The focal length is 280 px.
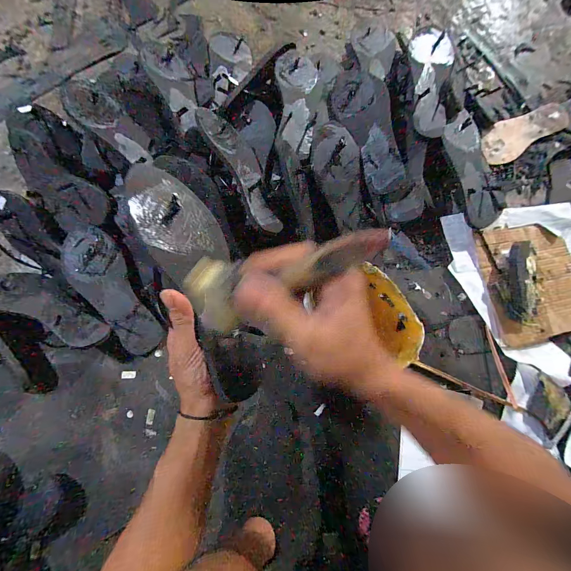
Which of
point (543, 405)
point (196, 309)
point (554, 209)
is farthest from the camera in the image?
point (554, 209)

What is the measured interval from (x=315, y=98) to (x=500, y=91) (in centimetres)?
44.4

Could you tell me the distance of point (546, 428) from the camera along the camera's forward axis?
486 millimetres

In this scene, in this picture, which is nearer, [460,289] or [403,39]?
[460,289]

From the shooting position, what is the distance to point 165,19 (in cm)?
64.9

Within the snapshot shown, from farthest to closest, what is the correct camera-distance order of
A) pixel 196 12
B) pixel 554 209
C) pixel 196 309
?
1. pixel 196 12
2. pixel 554 209
3. pixel 196 309

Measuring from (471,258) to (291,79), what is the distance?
485 millimetres

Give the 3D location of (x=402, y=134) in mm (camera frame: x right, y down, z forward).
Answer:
(210, -271, 505)

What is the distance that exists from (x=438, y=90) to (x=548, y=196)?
32.8 cm

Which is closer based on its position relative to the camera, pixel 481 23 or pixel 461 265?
pixel 461 265

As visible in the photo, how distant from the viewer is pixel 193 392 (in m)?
0.264

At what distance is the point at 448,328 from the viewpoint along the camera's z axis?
53.5cm

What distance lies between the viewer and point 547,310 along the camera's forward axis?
53.9 centimetres

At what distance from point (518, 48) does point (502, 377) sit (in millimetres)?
754

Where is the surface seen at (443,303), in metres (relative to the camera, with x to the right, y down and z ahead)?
(0.304, 0.034, 0.544)

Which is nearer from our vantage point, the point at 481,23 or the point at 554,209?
the point at 554,209

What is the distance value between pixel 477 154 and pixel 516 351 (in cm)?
38.0

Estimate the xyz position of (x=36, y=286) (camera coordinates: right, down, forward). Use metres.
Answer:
(-0.460, 0.001, 0.520)

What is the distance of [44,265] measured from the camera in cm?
53.1

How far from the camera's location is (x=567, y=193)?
0.591 m

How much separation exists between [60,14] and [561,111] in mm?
1163

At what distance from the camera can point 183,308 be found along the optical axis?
0.834 ft

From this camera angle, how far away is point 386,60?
556mm
